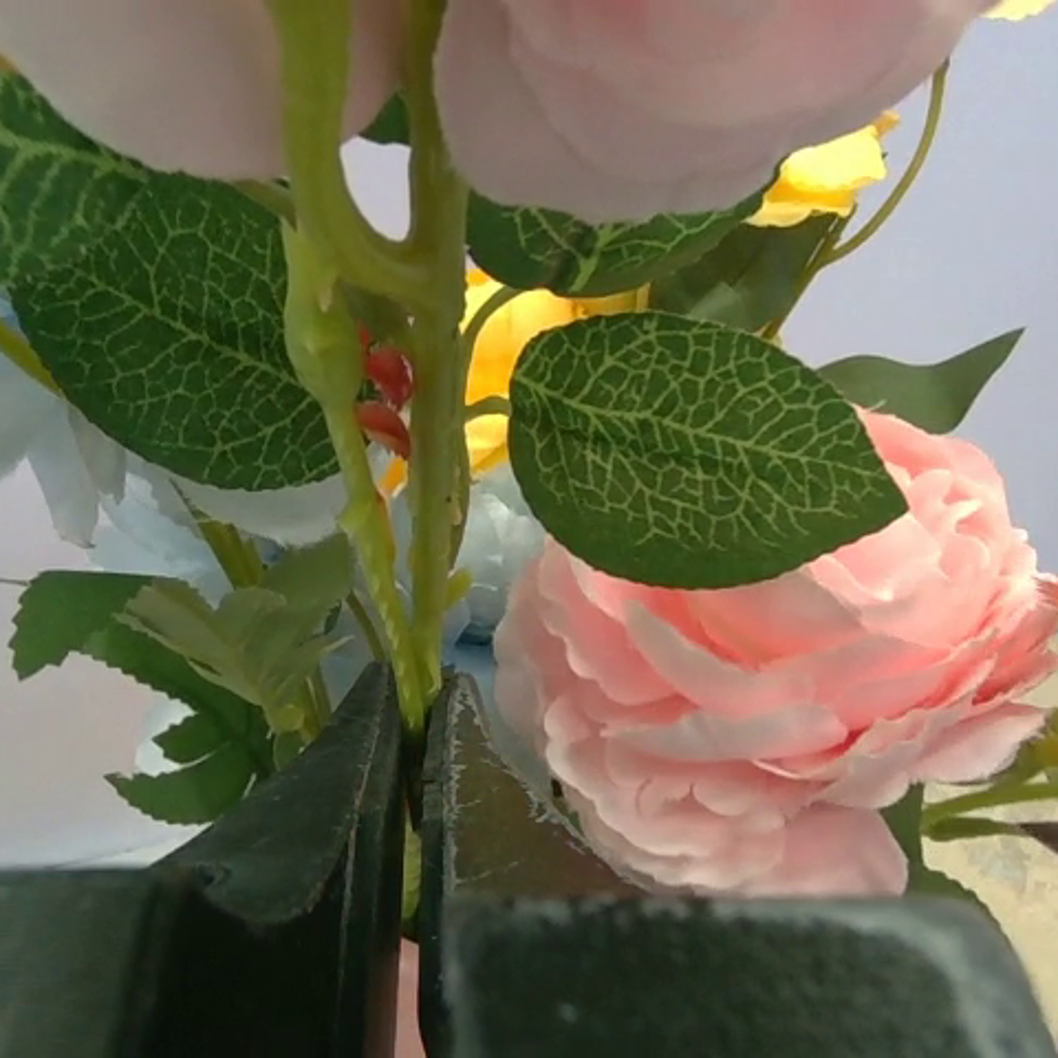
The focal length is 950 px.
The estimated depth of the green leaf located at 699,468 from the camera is 4.0 inches.
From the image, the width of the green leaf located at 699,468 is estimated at 1.5 inches.
